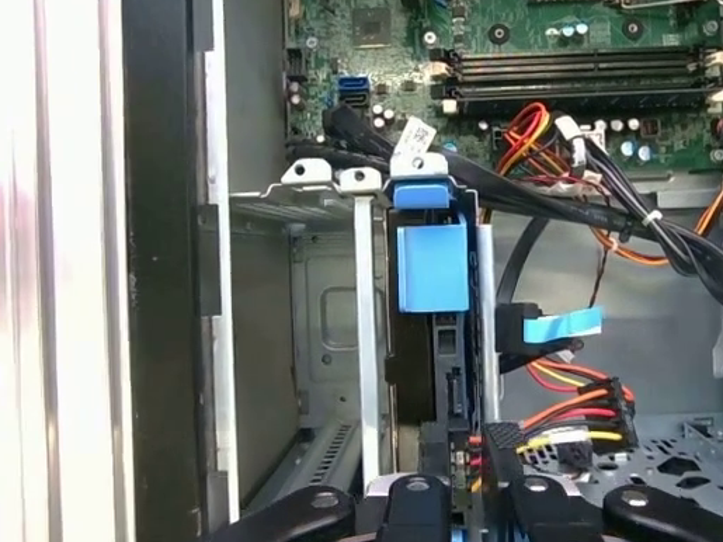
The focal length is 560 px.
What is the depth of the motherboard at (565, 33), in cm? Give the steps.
Real span ~ 24.3 cm
Opposite edges: (285, 33), (720, 33)
Span in pixels = 720 - 285 = 435 px
Distance = focal length * real span / span in pixels = 560 * 24.3 / 435 = 31.3 cm
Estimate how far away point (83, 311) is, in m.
0.330
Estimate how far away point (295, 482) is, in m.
0.225
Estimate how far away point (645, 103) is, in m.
0.292
